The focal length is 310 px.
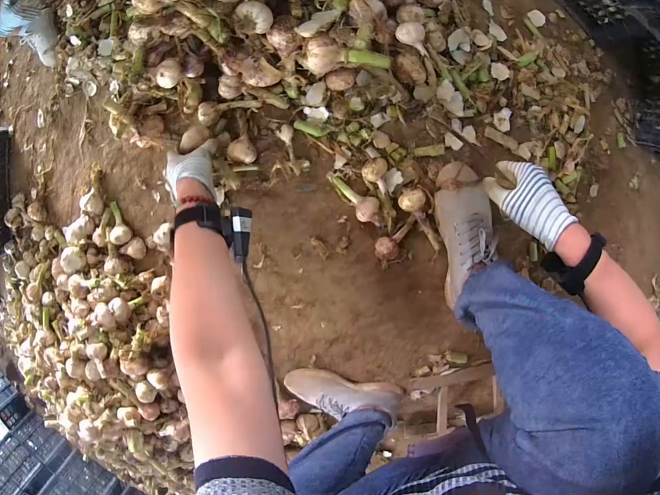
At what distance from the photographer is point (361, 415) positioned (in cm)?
51.5

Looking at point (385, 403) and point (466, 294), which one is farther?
point (385, 403)

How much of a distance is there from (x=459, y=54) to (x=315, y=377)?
640 millimetres

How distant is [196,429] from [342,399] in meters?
0.397

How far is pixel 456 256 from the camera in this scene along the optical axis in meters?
0.435

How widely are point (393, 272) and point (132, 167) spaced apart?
0.536 metres

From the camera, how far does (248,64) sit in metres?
0.366

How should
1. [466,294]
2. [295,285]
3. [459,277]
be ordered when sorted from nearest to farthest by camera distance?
1. [466,294]
2. [459,277]
3. [295,285]

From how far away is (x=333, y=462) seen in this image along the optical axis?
1.325ft

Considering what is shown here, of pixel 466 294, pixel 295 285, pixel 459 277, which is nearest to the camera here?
pixel 466 294

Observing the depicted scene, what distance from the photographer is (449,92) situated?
0.377 meters

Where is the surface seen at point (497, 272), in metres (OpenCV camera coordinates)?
(0.219, 0.035, 0.354)

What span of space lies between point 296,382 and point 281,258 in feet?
0.877

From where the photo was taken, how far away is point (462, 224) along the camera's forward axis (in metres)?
0.429

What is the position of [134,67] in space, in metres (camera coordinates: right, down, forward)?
(-0.258, -0.246, 0.298)

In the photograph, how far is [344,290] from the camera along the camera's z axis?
539mm

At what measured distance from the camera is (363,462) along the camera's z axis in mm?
431

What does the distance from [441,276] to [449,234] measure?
0.095m

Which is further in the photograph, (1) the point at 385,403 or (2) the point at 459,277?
(1) the point at 385,403

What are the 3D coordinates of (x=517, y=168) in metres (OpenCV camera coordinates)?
(0.230, -0.089, 0.309)

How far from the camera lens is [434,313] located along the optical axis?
540 mm

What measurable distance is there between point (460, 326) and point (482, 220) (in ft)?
0.763
